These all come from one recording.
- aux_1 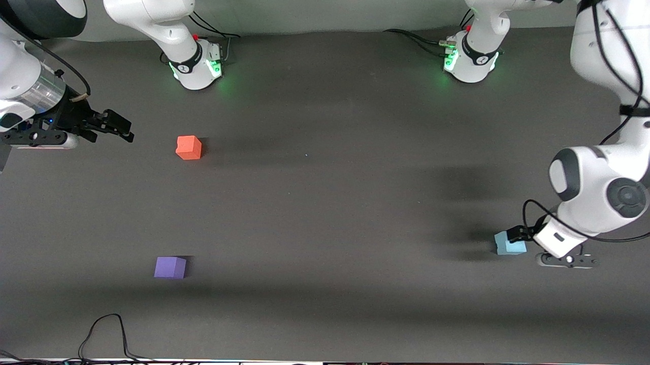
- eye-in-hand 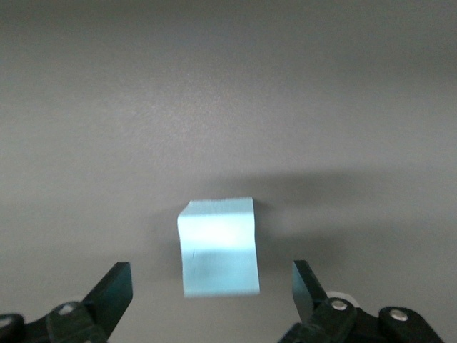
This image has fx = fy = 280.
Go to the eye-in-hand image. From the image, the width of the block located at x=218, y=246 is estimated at 5.6cm.
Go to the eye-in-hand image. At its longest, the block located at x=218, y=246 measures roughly 7.8cm.
